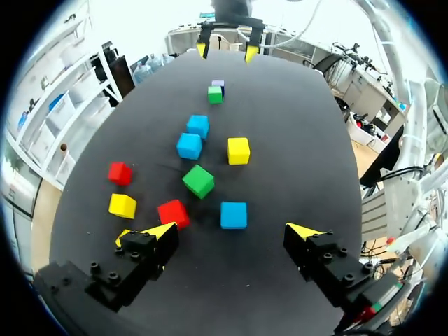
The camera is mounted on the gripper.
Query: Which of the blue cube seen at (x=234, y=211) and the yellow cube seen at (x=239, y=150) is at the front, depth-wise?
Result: It looks like the blue cube is nearer.
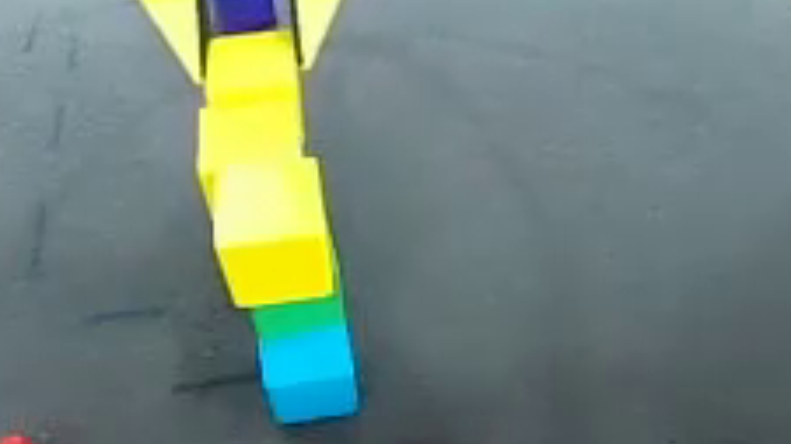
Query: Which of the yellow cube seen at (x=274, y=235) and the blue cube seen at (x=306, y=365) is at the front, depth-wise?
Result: It looks like the yellow cube is nearer.
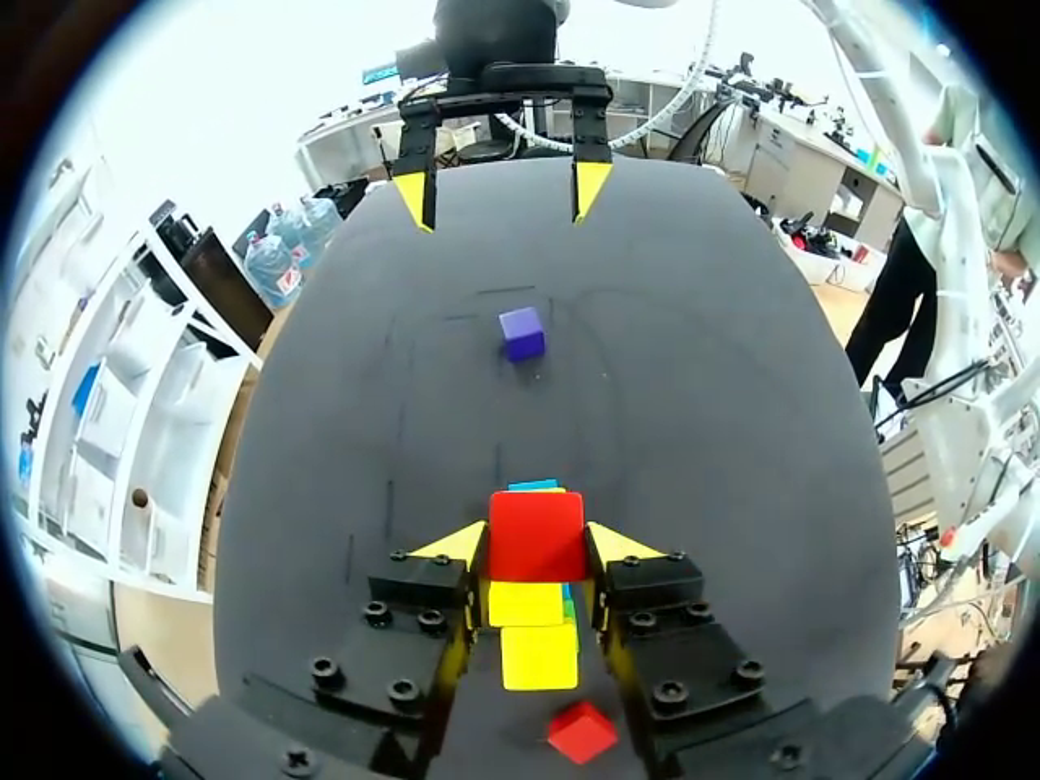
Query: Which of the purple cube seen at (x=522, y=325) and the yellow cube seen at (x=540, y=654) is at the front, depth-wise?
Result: It looks like the yellow cube is nearer.
